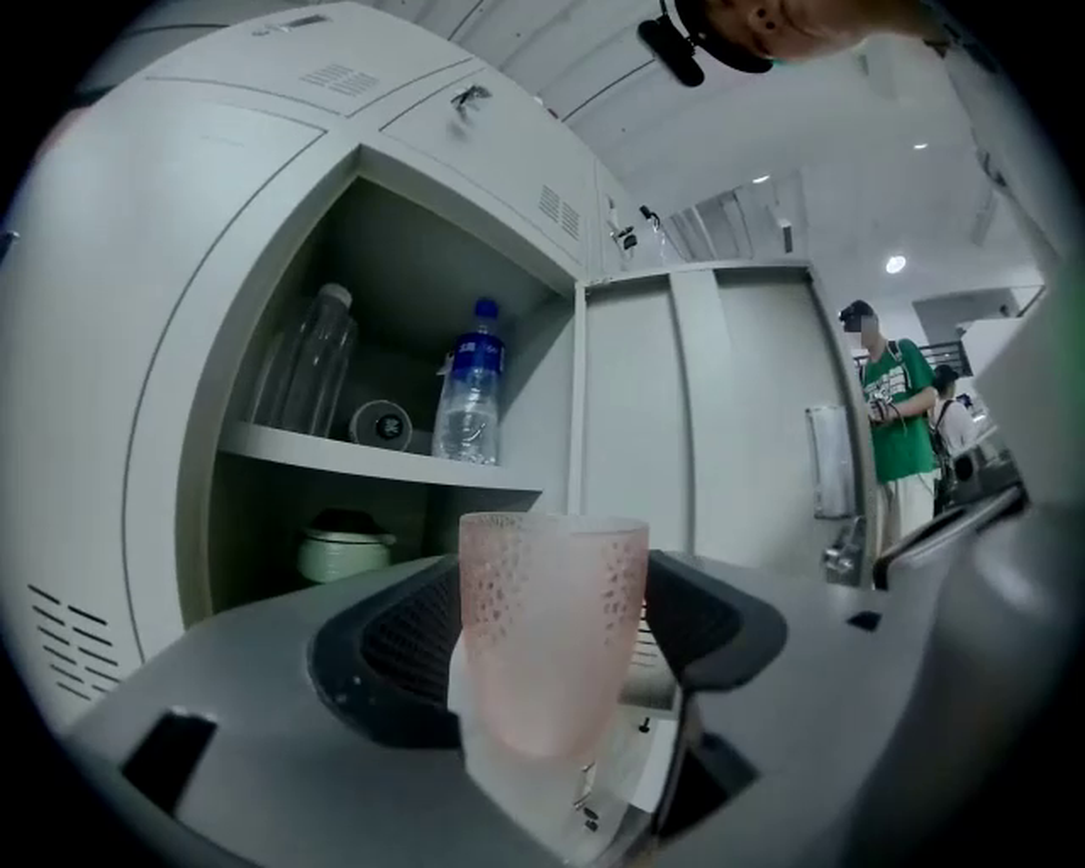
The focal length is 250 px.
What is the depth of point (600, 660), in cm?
6.5
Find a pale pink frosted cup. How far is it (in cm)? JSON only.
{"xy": [551, 589], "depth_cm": 6.0}
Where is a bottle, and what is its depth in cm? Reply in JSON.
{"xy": [465, 433], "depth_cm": 28.2}
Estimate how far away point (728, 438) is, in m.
0.172
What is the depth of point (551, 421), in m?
0.280
